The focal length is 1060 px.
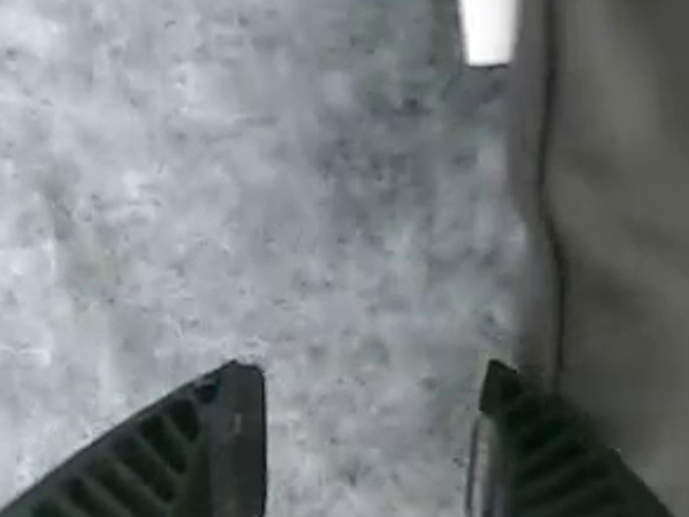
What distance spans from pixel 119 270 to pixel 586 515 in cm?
6.9

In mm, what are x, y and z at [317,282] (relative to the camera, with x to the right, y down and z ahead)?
(-4, 3, 141)

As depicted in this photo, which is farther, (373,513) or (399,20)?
(373,513)

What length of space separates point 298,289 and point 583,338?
0.04 metres

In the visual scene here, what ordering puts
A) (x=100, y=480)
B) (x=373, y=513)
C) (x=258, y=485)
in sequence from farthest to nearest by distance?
(x=373, y=513) > (x=258, y=485) > (x=100, y=480)

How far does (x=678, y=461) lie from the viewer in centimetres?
13.0

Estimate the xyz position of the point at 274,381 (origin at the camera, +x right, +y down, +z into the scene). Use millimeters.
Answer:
(-10, 17, 148)

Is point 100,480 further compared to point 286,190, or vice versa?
point 286,190

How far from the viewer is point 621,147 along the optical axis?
0.12m

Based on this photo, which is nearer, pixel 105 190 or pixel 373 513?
pixel 105 190

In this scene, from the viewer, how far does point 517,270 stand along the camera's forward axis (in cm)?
13.9

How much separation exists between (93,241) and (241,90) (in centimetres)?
2.9

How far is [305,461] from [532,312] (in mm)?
42

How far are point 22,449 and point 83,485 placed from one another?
52 mm

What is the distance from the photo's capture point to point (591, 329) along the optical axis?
0.416ft

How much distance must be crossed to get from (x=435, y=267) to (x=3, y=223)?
0.186 feet

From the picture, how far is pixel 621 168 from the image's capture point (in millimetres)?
116

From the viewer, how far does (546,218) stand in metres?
0.12

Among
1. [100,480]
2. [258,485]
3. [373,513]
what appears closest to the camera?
[100,480]

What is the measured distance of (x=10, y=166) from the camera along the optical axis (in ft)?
0.44

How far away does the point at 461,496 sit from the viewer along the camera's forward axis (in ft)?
0.51

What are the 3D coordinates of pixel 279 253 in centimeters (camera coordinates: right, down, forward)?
(-0.9, -0.1, 13.9)

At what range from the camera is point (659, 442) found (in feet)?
0.43
